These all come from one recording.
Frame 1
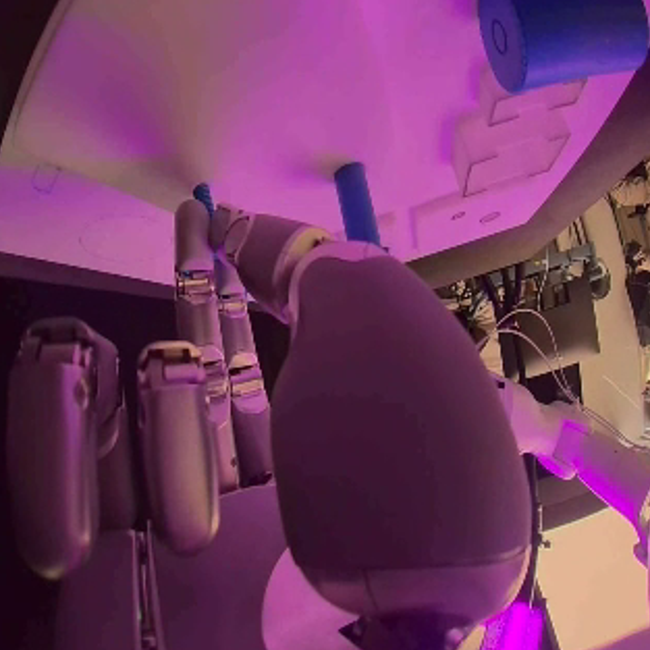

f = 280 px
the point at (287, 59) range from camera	8.0 cm
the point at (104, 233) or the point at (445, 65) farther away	The point at (104, 233)
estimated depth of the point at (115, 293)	25.3 cm
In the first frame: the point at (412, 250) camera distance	30.0 cm
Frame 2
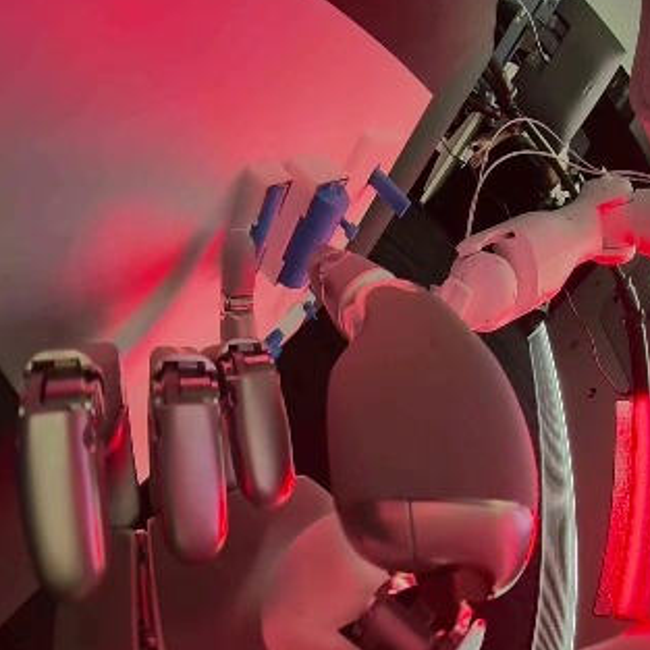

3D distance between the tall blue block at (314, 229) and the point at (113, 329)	10.8 cm
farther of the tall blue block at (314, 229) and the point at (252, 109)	The tall blue block at (314, 229)
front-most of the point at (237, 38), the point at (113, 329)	The point at (237, 38)
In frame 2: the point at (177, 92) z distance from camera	6.0 cm
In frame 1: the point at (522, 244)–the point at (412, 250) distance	32.6 cm
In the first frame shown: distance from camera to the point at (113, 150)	8.7 cm
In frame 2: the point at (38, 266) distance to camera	5.0 cm
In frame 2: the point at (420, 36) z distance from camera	16.0 cm
